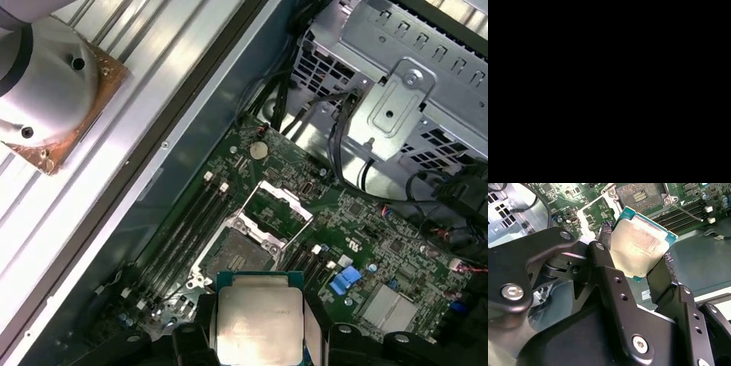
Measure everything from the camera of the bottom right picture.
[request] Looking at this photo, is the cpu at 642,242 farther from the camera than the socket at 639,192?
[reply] No
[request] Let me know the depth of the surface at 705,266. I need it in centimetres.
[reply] 24.8 cm
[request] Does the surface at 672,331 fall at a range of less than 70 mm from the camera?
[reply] No
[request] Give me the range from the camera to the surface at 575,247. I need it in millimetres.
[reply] 108 mm
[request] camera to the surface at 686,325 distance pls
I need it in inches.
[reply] 3.3 in
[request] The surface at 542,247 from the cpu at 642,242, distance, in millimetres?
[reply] 75 mm
